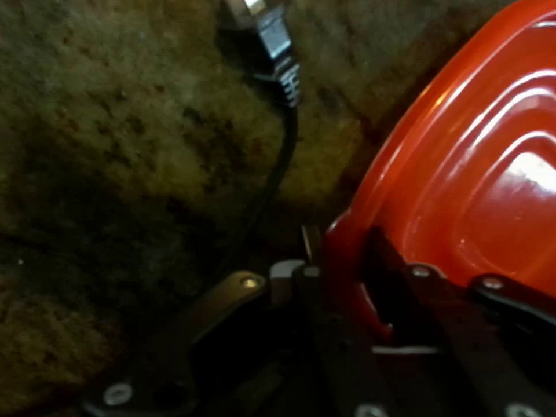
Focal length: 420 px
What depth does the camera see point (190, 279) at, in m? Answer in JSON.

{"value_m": 0.194}

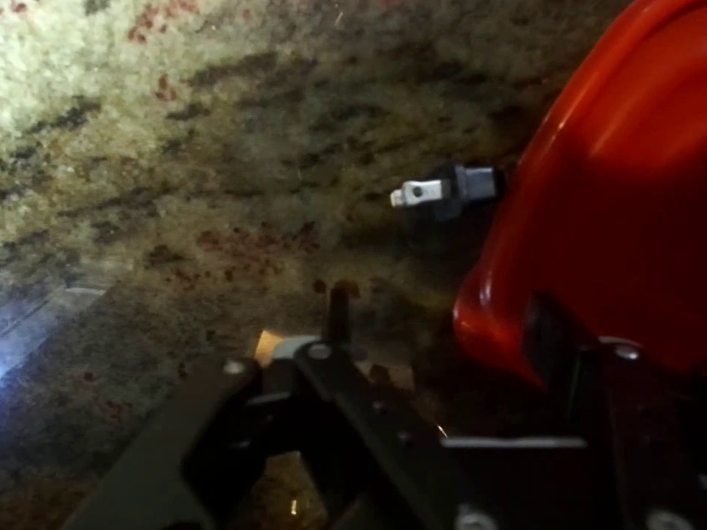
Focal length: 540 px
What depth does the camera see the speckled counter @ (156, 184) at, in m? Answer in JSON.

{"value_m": 0.203}

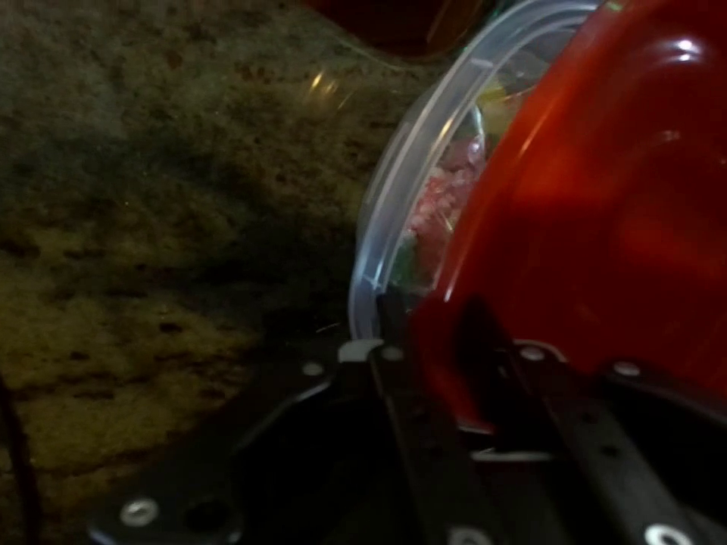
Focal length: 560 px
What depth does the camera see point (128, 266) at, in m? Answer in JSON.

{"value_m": 0.244}

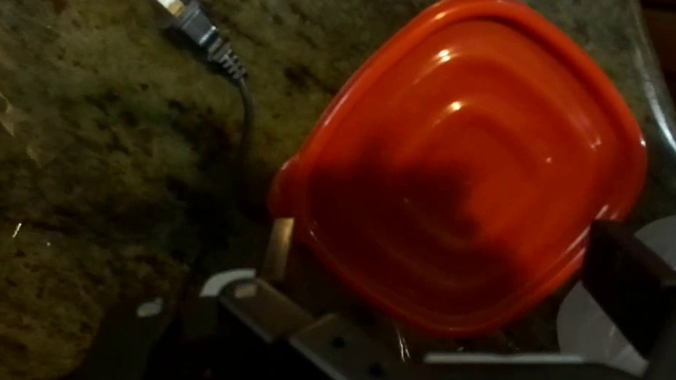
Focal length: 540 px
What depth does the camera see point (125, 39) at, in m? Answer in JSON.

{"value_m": 0.229}

